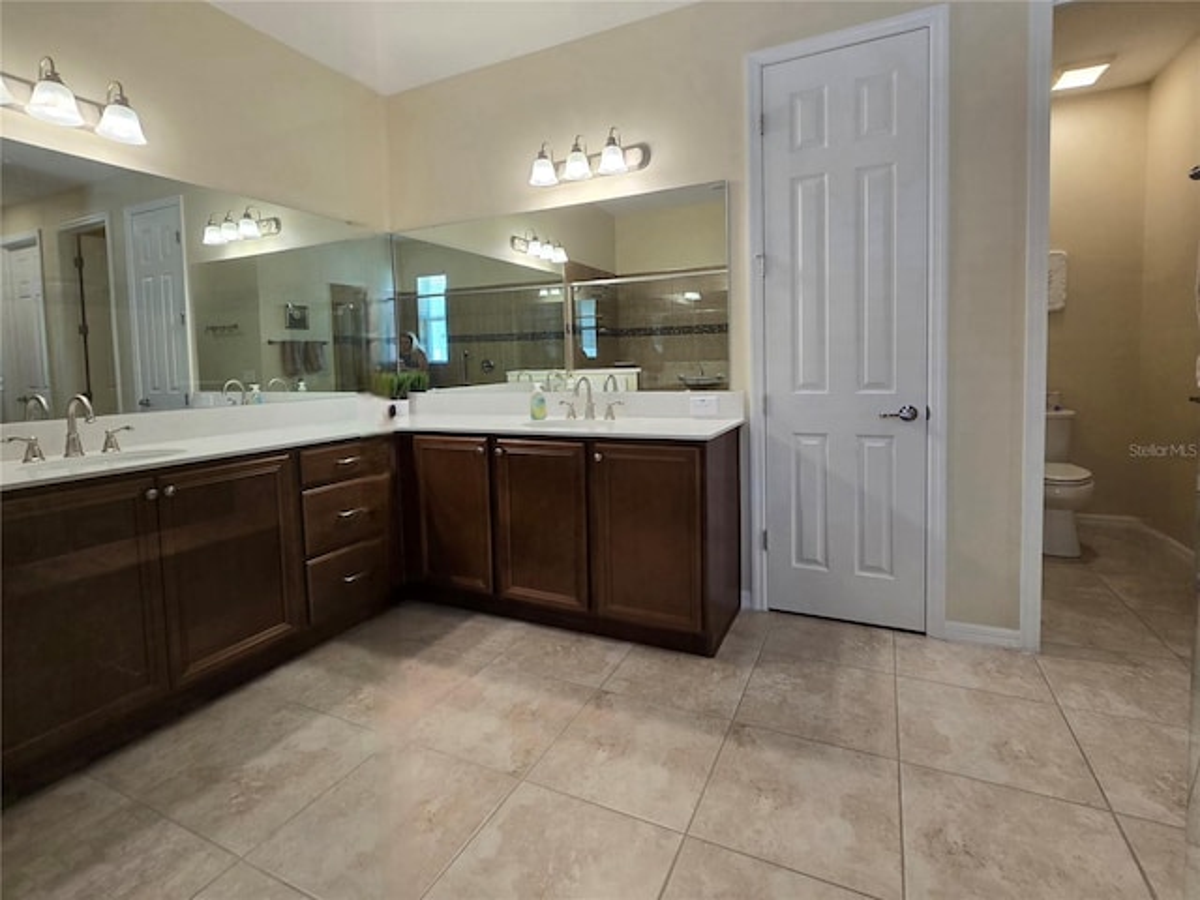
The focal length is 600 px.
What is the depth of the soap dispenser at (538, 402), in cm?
280.5
